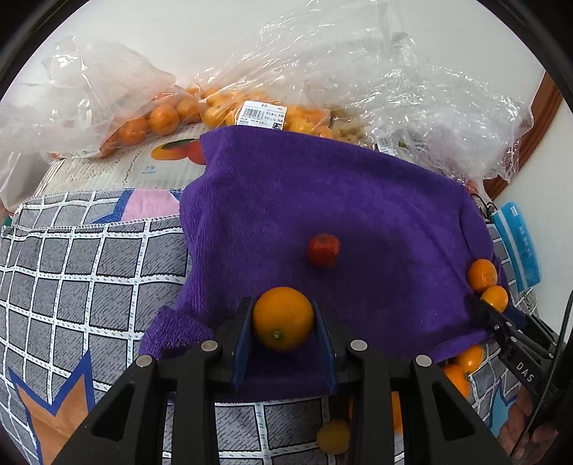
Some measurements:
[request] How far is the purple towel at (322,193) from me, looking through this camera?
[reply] 20.1 cm
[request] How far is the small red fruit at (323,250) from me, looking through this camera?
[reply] 14.5 cm
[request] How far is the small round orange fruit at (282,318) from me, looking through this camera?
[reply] 9.8 cm
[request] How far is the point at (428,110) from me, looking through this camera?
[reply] 18.8 cm
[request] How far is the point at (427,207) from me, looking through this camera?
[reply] 23.4 cm
